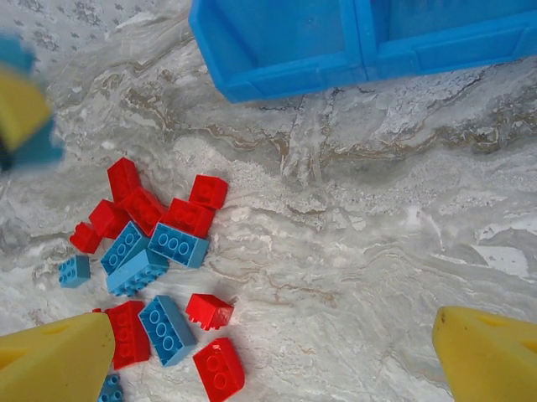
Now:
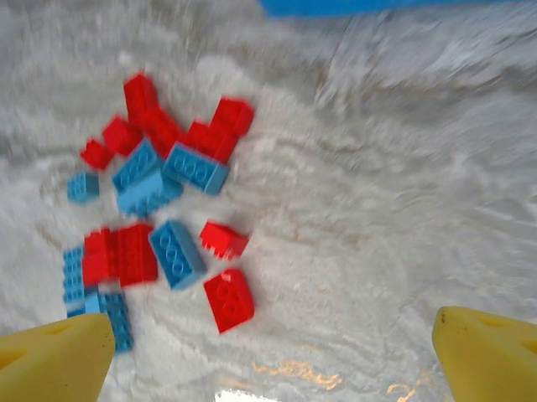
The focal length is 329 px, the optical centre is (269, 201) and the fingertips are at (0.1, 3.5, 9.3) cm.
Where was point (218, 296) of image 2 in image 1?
[208, 368]
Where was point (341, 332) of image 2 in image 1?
[329, 392]
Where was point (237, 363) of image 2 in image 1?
out of view
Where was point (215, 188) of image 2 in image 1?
[198, 259]
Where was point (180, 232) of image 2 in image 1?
[168, 306]
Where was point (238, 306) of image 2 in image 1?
[229, 376]
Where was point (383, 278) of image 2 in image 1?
[361, 332]
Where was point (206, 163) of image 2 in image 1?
[188, 237]
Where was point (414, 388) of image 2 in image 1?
out of view
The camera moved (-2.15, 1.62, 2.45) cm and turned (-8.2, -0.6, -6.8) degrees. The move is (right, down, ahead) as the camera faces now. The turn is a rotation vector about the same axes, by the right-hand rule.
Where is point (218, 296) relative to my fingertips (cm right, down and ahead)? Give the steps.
In image 1: (208, 368)
Lens distortion: small
With the camera's turn undone = (208, 368) rotated by (8.2, 0.6, 6.8) degrees = (199, 305)
Shift in x = 199 - 218 = -19 px
Pixels from centre = 199 - 269 = -70 px
Depth = (focal length · move right - pixels from centre · move ahead) / shift = (329 · (-2.15) - (-70) · 2.45) / (-19) = (-707.35 - (-171.5)) / (-19) = -535.85 / (-19) = 28.2 cm
Right of the camera = (x - centre x) · depth / focal length = (218 - 269) · 28.2 / 329 = -4.4 cm
Down from the camera = (y - centre y) · depth / focal length = (296 - 201) · 28.2 / 329 = 8.1 cm
Offset = (right, down, depth) - fingertips = (-4.4, 8.1, 28.2) - (0.1, 3.5, 9.3) = (-4.5, 4.6, 18.9) cm
Between the fingers? no
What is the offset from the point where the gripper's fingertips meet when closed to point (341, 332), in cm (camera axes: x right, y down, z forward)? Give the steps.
In image 1: (329, 392)
Lens distortion: small
With the camera's turn undone = (329, 392) rotated by (8.2, 0.6, 6.8) degrees = (309, 339)
Shift in x = 309 - 341 = -32 px
Pixels from centre = 309 - 269 = 40 px
Depth = (focal length · move right - pixels from centre · move ahead) / shift = (329 · (-2.15) - 40 · 2.45) / (-32) = (-707.35 - 98) / (-32) = -805.35 / (-32) = 25.2 cm
Right of the camera ≈ 5.5 cm
Down from the camera ≈ 10.2 cm
Offset = (right, down, depth) - fingertips = (5.5, 10.2, 25.2) - (0.1, 3.5, 9.3) = (5.4, 6.7, 15.9) cm
Between the fingers? no
